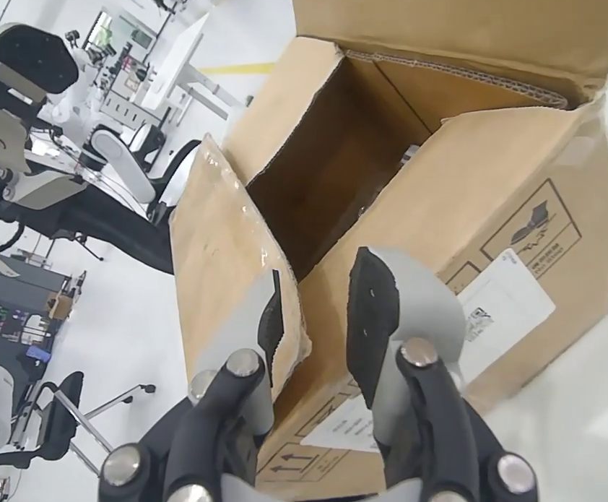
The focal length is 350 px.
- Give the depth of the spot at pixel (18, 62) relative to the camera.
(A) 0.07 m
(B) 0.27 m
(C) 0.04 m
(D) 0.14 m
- B
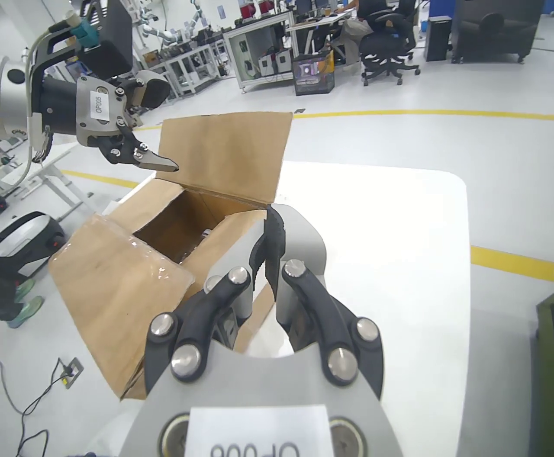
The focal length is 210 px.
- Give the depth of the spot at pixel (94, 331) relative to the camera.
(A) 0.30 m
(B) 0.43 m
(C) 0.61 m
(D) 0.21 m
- D
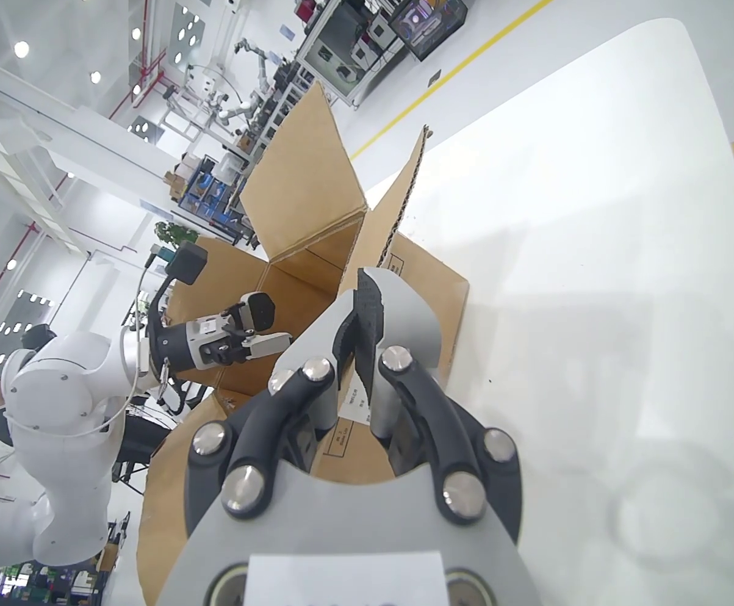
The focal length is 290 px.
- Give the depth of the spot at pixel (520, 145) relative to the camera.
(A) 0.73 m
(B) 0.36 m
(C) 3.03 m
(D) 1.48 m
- B
